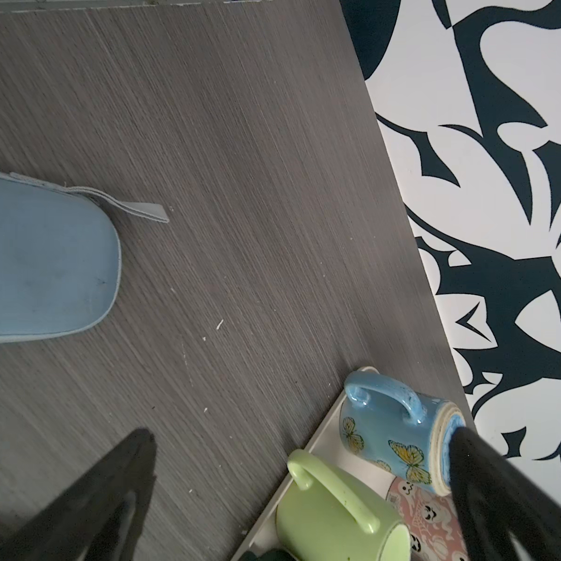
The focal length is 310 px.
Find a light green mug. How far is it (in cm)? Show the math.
Location: (338, 522)
Endpoints: (278, 505), (390, 505)
Apparent size = 390 − 278 = 112 px
True size ≈ 10.4 cm
Distance = focal length × true size / apparent size = 310 × 10.4 / 112 = 28.8 cm
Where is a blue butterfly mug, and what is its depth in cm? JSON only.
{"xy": [397, 425], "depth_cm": 32.5}
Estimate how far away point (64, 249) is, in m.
0.177
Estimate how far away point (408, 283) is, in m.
0.518
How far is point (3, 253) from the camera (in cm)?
16.0
